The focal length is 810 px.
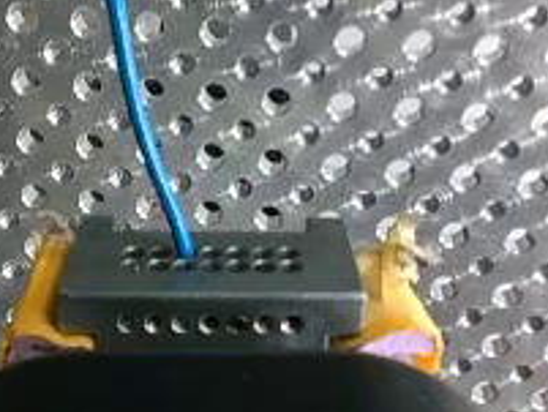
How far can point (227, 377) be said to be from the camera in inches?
3.26

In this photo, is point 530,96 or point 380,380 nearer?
point 380,380

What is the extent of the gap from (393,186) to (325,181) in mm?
21

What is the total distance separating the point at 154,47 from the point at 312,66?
48 mm

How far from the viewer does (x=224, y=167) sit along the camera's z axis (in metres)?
0.262

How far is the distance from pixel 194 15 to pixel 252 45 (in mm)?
19

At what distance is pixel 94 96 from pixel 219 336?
15.6 centimetres

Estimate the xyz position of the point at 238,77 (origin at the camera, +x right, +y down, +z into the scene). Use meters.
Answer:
(-0.011, -0.039, 0.249)

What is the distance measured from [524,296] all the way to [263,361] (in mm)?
207

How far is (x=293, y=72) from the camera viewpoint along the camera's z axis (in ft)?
0.812

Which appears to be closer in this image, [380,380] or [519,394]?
[380,380]

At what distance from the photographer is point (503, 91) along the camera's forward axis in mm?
247

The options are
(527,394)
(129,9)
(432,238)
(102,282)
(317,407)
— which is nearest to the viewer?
(317,407)

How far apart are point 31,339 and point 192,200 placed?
0.153 metres

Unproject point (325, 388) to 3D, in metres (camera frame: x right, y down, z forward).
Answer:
(0.005, 0.018, 0.082)

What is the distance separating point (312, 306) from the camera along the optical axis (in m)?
0.115

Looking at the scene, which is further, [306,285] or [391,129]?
[391,129]

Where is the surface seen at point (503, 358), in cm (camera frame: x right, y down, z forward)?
(7.8, 5.2, 28.6)

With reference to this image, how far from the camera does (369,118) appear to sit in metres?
0.252

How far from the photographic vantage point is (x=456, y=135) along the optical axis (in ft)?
0.830

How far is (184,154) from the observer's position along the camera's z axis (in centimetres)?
26.0

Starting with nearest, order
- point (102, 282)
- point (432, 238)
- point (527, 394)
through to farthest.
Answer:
1. point (102, 282)
2. point (432, 238)
3. point (527, 394)

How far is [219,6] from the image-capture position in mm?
240
